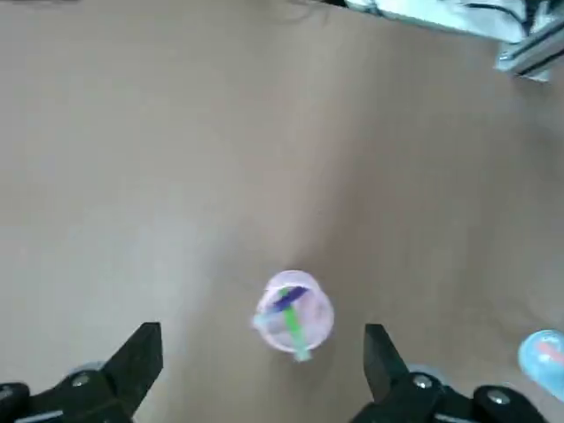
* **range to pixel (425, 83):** 20.1 in.
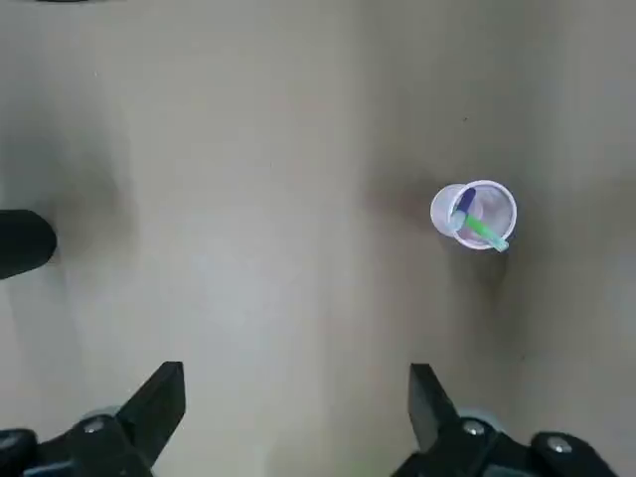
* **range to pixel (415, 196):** 23.4 in.
